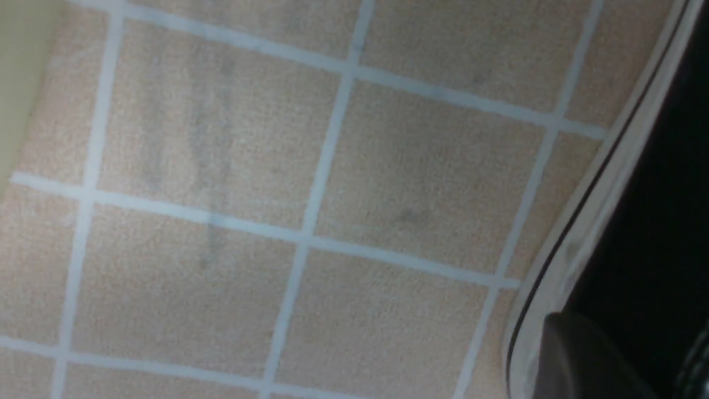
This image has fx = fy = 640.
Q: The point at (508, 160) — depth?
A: The depth is 14.7 cm.
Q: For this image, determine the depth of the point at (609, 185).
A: Its depth is about 14.9 cm.
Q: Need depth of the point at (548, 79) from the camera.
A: Roughly 14.3 cm.
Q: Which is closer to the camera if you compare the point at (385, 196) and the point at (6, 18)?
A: The point at (6, 18), by the look of it.
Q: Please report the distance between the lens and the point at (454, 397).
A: Around 16.4 cm.
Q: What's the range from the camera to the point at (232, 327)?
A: The camera is 15.2 cm from the point at (232, 327).
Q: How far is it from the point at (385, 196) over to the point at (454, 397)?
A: Looks like 5.7 cm.
